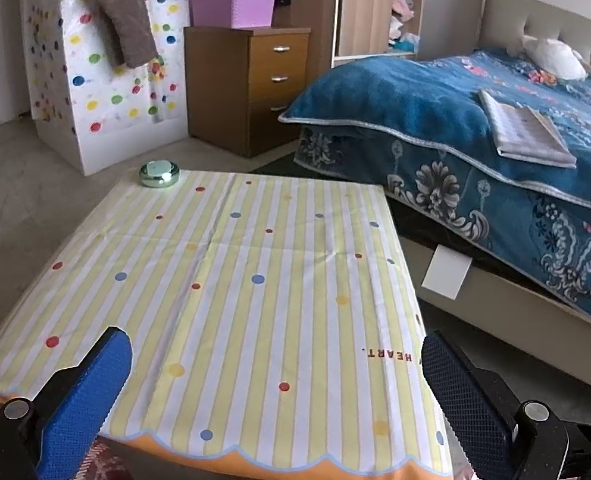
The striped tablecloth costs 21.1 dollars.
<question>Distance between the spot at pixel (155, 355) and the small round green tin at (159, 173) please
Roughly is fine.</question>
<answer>Approximately 34 cm</answer>
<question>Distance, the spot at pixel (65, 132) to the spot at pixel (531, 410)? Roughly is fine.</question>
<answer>Approximately 180 cm</answer>
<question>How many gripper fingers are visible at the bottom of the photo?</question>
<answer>Two</answer>
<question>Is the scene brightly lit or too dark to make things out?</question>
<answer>Brightly lit</answer>
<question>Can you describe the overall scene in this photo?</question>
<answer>This is a bedroom with a table in the foreground covered by a striped, dotted cloth, with a small round green object at its far corner. A bed with blue patterned bedding is on the right, and a brown drawer cabinet stands in the background. Two gripper fingers with textured pads show at the bottom edges.</answer>
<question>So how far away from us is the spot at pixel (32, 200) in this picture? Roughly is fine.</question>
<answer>Approximately 126 cm</answer>
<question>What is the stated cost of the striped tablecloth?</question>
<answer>21.1 dollars</answer>
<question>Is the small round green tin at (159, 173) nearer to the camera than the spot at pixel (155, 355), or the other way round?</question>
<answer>The spot at pixel (155, 355)</answer>
